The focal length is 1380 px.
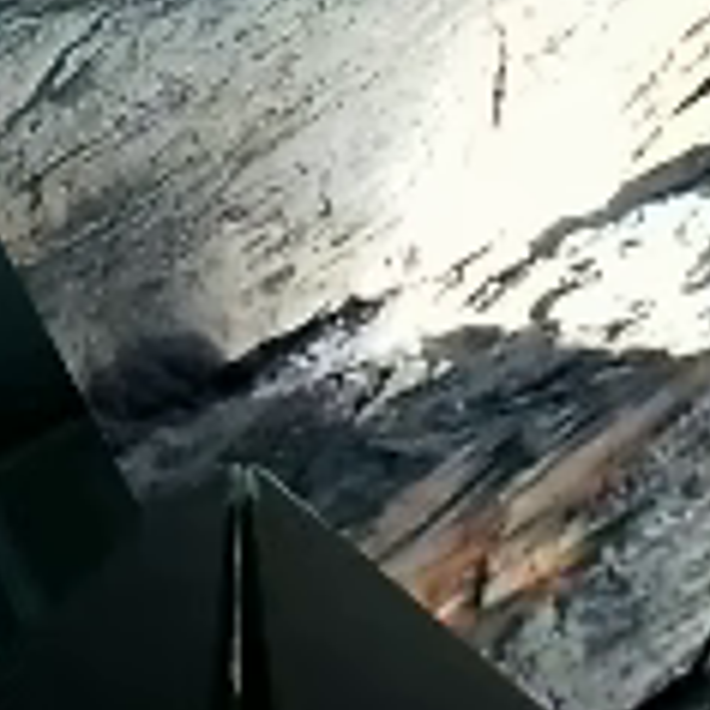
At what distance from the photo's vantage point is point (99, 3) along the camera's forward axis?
488 mm

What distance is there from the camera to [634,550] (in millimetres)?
388

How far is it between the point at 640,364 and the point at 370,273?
0.087 metres

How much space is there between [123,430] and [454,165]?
0.136 metres

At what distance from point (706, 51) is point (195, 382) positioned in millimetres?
185

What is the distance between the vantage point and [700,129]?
41.2 cm

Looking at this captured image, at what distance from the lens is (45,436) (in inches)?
18.00

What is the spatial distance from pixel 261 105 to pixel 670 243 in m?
0.142

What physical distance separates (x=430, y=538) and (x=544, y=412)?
4.9 cm

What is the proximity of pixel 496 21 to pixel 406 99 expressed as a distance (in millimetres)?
37

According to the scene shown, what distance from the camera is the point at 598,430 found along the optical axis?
1.310 ft

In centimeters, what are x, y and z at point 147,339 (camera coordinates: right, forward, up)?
(-6.8, 45.1, 0.5)

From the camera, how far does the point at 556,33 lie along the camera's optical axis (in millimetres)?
434

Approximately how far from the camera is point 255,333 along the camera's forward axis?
17.29 inches

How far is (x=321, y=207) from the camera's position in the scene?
442 millimetres

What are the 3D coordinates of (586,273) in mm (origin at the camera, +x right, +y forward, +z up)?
(67, 408, 24)

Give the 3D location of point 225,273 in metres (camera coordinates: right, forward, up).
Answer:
(-0.042, 0.447, 0.026)

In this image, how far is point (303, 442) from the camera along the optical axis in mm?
426
